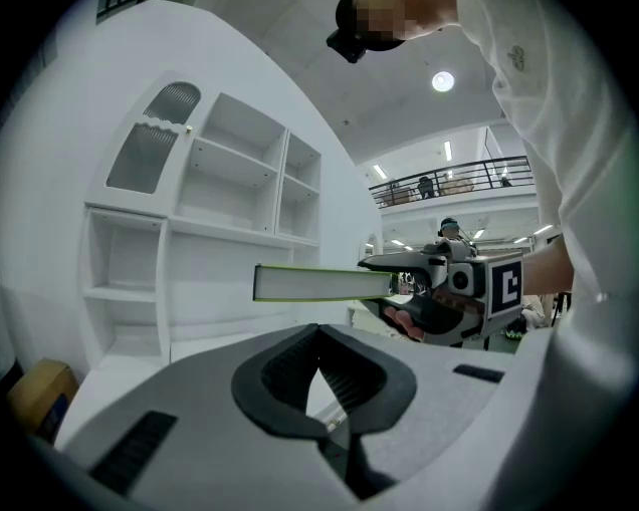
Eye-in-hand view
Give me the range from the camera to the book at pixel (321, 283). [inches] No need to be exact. around 5 inches
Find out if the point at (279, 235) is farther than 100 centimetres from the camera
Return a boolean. false
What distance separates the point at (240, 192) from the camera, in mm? around 745 millimetres
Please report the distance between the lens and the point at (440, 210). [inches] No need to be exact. around 118 inches
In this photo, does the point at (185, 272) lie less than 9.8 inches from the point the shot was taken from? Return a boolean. false
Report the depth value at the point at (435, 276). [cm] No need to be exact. around 16 centimetres
